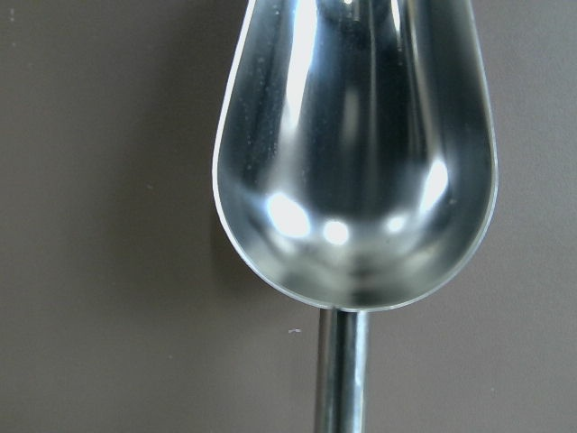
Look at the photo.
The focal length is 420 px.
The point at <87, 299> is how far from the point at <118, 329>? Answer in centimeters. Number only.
2.0
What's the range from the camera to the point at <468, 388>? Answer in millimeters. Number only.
200
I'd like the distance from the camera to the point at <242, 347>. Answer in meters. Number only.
0.198
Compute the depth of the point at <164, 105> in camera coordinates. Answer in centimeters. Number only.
18.5
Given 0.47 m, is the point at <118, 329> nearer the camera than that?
yes
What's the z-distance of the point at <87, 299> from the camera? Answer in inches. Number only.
7.7
